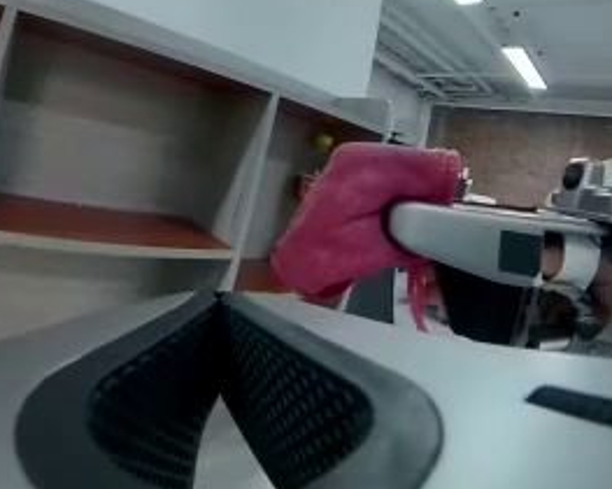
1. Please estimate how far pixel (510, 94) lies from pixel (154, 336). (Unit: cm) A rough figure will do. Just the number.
634
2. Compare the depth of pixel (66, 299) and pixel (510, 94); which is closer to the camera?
pixel (66, 299)
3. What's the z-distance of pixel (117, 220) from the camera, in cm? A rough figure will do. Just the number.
41
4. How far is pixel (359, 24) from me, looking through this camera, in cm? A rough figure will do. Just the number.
65
